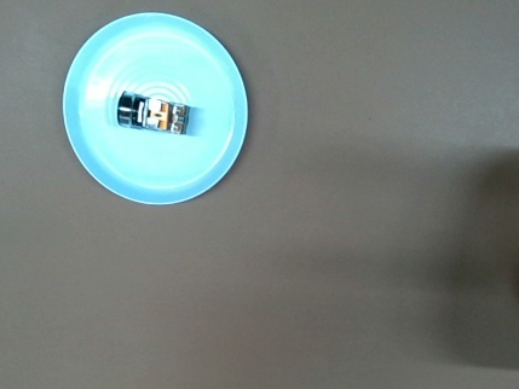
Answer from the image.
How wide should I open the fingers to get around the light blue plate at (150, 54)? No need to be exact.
18 centimetres
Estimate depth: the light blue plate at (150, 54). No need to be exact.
47 centimetres
